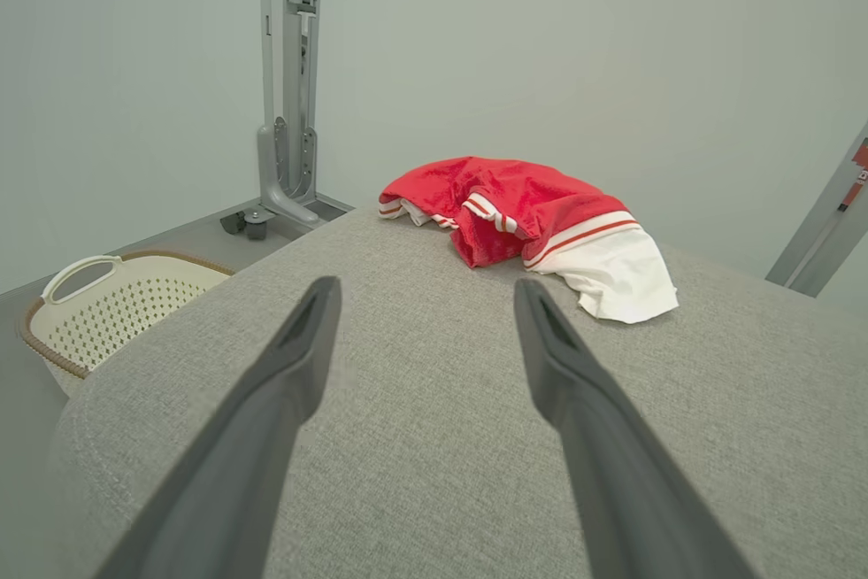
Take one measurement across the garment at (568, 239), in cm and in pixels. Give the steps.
Physical size ~ 25.5 cm
Opposite edges: (404, 174), (670, 280)
Size in pixels = sqrt((670 - 404)**2 + (280 - 174)**2) = 286 px
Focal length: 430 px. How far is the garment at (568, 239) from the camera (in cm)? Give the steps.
Depth = focal length * physical size / size in pixels = 430 * 25.5 / 286 = 38.3 cm
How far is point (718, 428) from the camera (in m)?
0.26
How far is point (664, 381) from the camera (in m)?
0.28
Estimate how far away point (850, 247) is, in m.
0.64
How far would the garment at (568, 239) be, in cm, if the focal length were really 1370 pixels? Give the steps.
Depth = focal length * physical size / size in pixels = 1370 * 25.5 / 286 = 122.2 cm
